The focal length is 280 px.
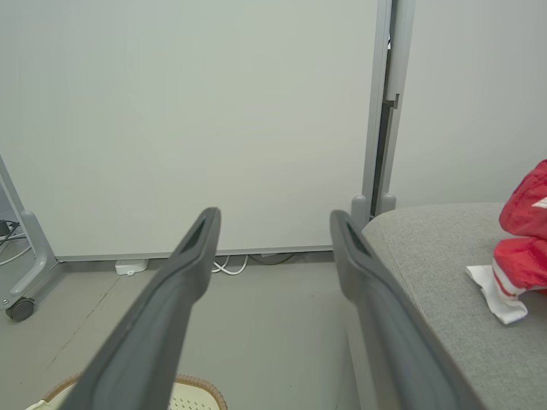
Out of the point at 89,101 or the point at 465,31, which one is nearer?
the point at 465,31

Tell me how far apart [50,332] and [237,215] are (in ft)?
1.856

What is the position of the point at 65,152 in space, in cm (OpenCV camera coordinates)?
(-53.7, -13.6, 71.4)

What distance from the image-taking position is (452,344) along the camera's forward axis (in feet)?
0.814

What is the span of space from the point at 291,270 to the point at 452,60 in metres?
0.685

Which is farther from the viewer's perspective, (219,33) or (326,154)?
(326,154)

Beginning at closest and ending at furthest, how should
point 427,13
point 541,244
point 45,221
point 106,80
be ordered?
point 541,244 < point 427,13 < point 106,80 < point 45,221

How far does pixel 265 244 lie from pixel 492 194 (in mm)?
651

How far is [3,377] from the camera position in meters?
0.599

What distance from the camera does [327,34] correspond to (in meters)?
0.585

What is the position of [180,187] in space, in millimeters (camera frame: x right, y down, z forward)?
(-250, -47, 756)

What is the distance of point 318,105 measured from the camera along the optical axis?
65.2 centimetres

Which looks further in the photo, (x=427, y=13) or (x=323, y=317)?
(x=323, y=317)

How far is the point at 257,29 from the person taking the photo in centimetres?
58.4

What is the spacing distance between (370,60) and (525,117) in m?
0.415

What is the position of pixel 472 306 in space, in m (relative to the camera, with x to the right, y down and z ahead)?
(0.198, 0.101, 0.269)

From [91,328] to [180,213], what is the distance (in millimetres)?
370

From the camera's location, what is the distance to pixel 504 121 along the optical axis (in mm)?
651

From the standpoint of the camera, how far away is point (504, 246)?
0.859 feet

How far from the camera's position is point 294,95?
25.33 inches

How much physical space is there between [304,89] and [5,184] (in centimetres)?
85.3

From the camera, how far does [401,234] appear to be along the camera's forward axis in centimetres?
40.9

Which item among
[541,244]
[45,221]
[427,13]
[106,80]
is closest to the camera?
[541,244]
